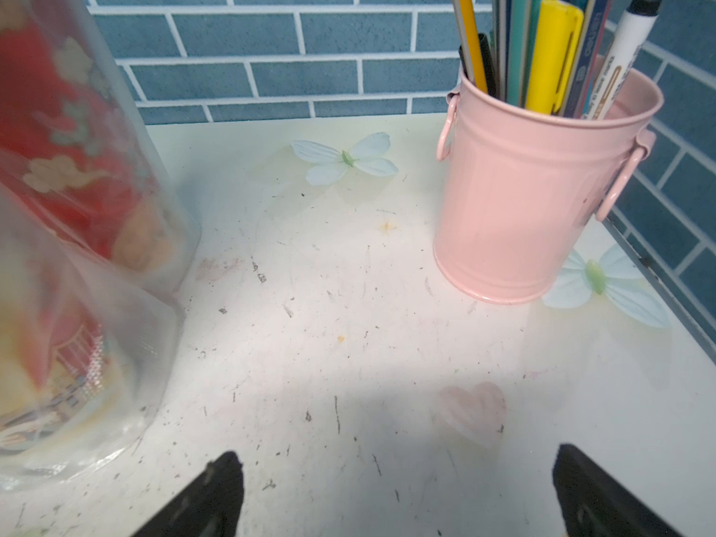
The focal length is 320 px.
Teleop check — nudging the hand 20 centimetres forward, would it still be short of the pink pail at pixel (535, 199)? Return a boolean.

False

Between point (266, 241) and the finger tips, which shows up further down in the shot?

The finger tips.

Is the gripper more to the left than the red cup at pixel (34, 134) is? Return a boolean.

False

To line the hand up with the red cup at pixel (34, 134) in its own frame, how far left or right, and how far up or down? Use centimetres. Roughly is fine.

Left by 15 centimetres, then up by 8 centimetres.

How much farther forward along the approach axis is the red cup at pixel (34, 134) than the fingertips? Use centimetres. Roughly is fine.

8 centimetres.

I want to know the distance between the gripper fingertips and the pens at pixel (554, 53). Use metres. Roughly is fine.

0.15 metres.

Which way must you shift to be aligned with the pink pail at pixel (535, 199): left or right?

Right.

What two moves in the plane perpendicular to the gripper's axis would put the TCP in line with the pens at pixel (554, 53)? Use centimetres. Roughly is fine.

Right by 6 centimetres, then up by 11 centimetres.

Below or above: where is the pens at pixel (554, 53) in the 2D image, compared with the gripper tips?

Above.

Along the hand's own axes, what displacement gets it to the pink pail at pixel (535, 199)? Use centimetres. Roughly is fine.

Right by 7 centimetres, then up by 5 centimetres, then forward by 10 centimetres.

